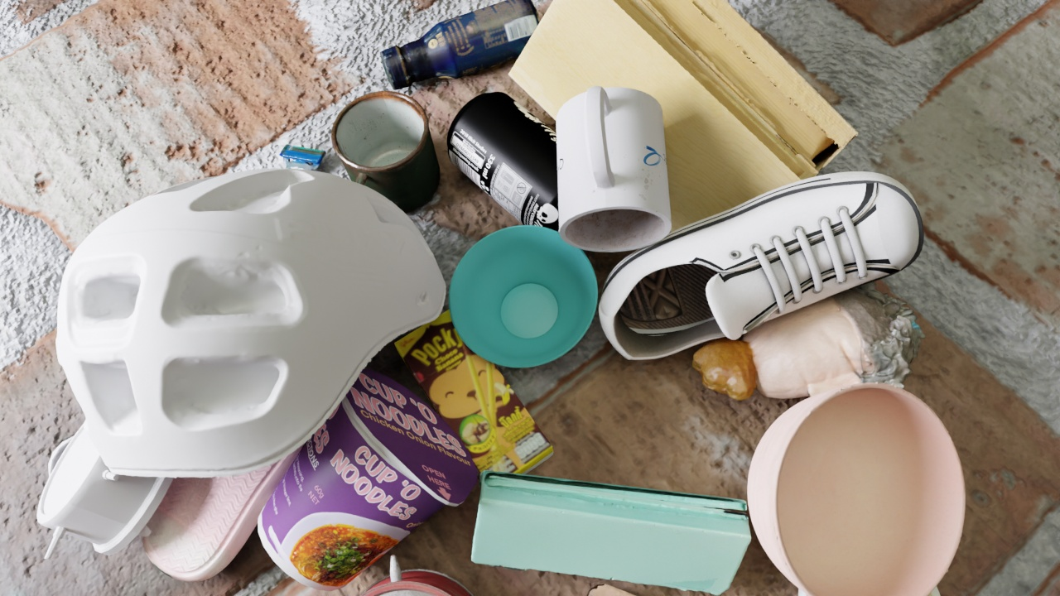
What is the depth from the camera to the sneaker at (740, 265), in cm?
55.9
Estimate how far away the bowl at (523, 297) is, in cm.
63.5
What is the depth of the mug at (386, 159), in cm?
68.4
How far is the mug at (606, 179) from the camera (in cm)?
56.3
